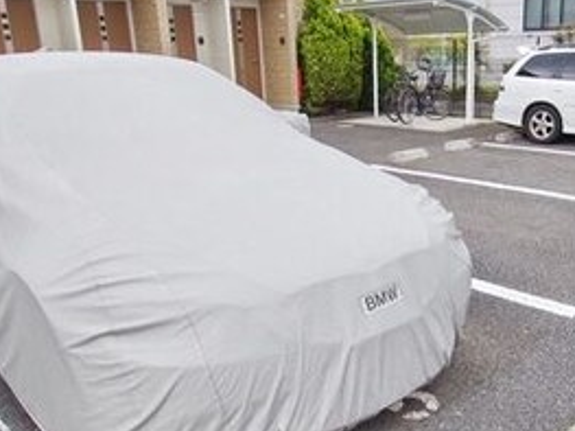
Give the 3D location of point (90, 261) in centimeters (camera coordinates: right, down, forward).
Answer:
(-67, 16, 232)

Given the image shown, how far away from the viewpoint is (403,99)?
40.5 feet

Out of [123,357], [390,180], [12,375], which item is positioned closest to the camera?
[123,357]

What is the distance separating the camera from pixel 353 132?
10882mm

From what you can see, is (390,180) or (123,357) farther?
(390,180)

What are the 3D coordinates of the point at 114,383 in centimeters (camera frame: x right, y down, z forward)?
(-54, 55, 212)

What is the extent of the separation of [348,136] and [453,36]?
3537mm

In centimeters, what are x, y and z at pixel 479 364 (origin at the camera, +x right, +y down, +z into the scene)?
(98, 75, 291)

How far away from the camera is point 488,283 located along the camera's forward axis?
12.6 ft

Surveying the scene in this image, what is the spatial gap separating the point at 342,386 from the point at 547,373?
3.94ft

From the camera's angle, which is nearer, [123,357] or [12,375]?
[123,357]

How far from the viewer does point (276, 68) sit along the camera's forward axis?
12834 mm

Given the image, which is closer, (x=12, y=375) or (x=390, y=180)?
(x=12, y=375)

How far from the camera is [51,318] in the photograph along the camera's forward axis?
228 cm

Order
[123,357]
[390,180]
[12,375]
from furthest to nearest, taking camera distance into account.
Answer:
[390,180]
[12,375]
[123,357]

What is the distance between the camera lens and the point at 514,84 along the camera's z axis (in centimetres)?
890

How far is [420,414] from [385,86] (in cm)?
1146

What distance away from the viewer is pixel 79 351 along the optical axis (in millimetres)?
2188

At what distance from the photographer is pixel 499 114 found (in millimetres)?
9193

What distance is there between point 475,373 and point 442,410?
14.4 inches

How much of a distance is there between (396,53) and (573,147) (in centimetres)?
637

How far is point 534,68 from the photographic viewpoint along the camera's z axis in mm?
8757

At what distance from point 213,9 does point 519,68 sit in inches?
252
